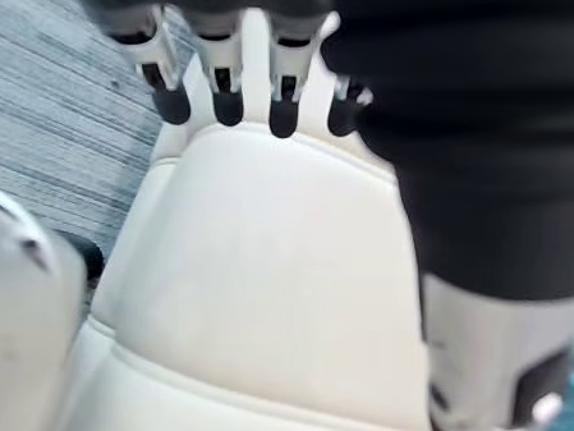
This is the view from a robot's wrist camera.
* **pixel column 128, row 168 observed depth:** 58 centimeters
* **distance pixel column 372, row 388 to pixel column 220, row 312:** 12 centimeters
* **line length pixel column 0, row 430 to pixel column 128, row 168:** 46 centimeters
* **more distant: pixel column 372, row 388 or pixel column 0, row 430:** Pixel column 372, row 388
